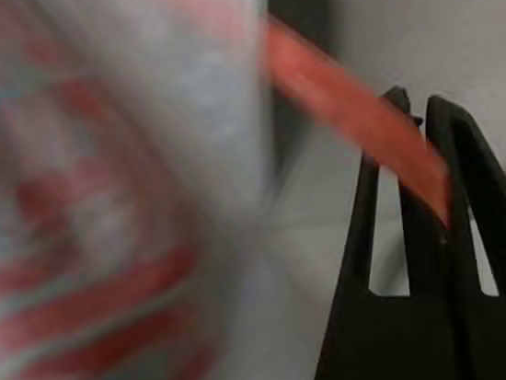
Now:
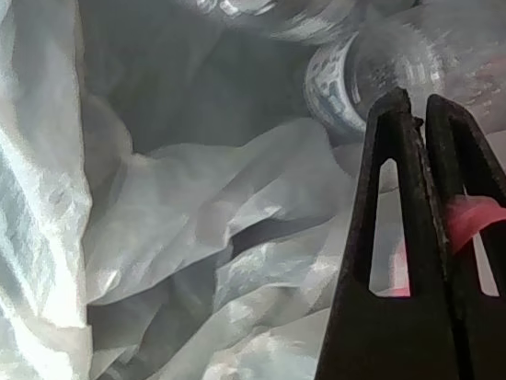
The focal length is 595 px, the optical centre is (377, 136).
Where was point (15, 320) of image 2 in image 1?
out of view
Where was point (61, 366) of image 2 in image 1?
out of view
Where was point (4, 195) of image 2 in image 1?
out of view
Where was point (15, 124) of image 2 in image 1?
out of view
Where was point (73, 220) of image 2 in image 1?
out of view
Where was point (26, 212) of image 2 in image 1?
out of view
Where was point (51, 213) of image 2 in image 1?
out of view
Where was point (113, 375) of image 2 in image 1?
out of view
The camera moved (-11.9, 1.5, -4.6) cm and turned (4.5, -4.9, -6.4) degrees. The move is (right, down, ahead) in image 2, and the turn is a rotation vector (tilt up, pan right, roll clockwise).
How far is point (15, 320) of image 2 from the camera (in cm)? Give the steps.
In image 1: out of view, so can't triangulate
Depth ≈ 17.3 cm
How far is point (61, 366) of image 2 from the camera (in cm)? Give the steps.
In image 1: out of view, so can't triangulate
Depth ≈ 17.5 cm
